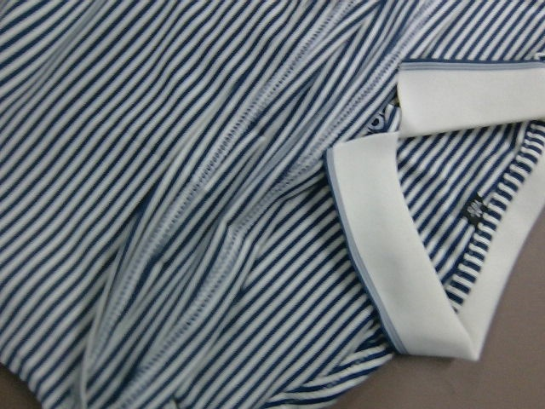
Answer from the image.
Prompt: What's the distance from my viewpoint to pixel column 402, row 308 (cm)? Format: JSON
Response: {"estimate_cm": 21}

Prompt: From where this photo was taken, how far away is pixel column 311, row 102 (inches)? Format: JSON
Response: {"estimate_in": 9}

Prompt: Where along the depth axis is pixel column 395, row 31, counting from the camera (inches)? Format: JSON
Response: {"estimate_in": 10}

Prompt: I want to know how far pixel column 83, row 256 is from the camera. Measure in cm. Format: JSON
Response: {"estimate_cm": 20}

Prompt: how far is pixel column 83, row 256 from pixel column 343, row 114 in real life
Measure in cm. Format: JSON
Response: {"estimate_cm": 16}

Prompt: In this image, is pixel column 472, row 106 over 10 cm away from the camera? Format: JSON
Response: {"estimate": true}

